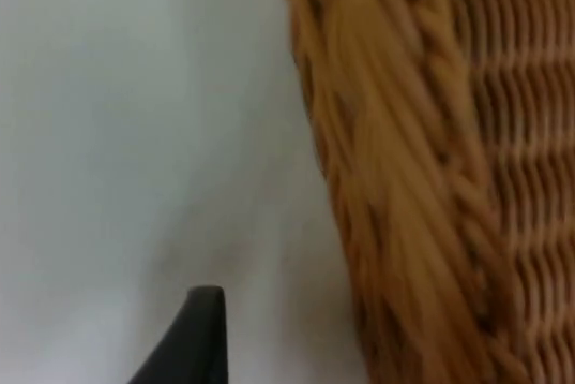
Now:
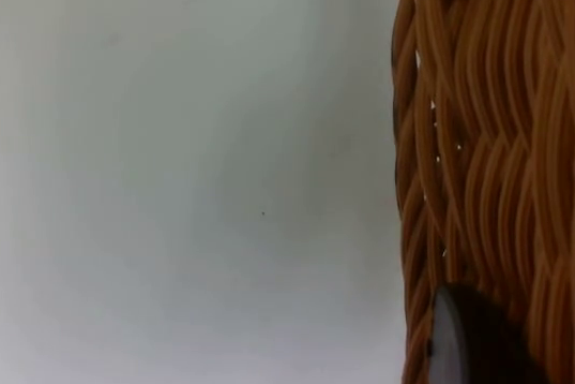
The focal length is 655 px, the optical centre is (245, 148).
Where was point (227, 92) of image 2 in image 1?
out of view
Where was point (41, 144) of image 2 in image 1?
out of view
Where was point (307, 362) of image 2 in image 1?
out of view
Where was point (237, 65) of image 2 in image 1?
out of view
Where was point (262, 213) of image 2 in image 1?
out of view
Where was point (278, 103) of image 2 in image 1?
out of view
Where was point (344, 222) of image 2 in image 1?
out of view
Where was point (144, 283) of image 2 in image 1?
out of view
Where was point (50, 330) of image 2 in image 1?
out of view
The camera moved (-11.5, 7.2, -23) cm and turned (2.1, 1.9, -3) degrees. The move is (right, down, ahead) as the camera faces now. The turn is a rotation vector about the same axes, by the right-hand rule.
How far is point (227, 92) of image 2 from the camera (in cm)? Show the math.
Match in image 1: out of view, so can't triangulate
Depth by eye ≈ 31.9 cm
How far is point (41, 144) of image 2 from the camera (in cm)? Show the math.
Match in image 1: out of view, so can't triangulate
Depth by eye ≈ 27.4 cm
